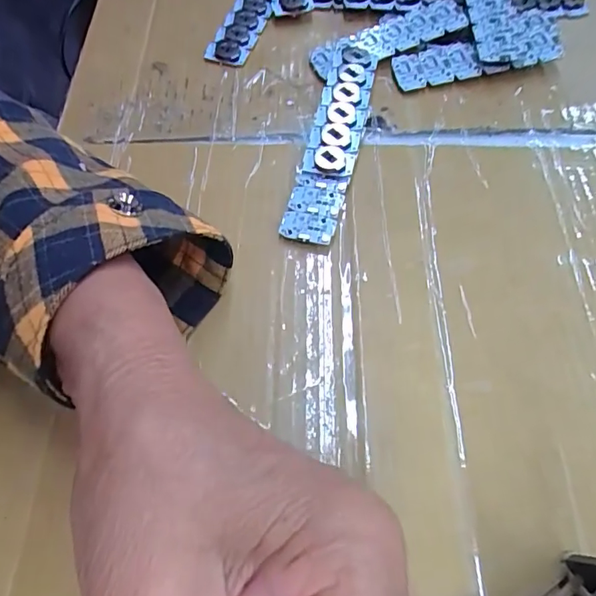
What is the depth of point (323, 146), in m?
0.29
